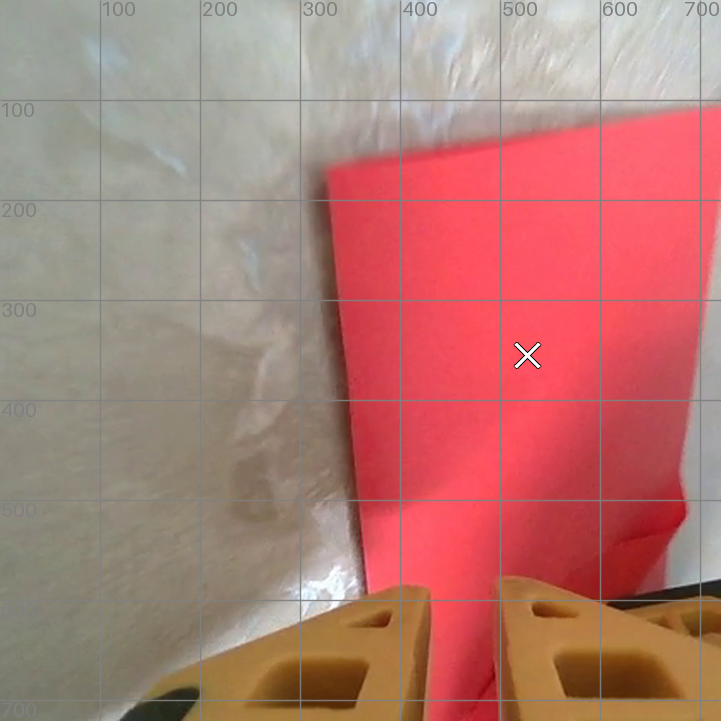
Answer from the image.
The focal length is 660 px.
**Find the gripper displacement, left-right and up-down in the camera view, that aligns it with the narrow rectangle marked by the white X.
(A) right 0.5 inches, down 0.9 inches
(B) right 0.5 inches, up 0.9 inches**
(B)

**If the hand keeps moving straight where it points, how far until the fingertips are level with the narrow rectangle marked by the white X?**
1.4 inches

